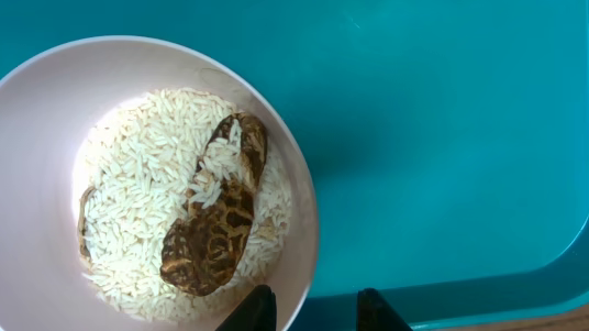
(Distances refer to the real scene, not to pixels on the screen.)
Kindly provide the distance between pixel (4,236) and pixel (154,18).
0.101 m.

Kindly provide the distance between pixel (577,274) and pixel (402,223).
0.078 m.

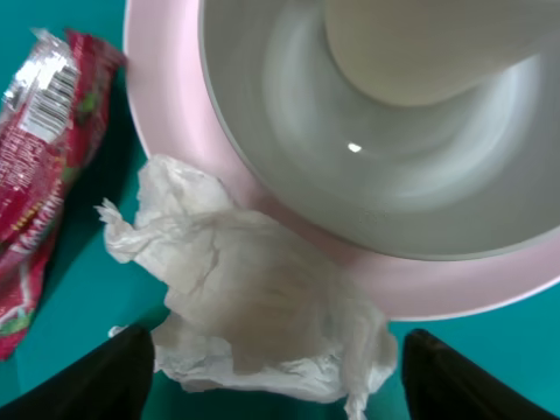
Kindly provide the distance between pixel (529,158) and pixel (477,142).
0.017 m.

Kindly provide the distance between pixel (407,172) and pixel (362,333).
0.061 m.

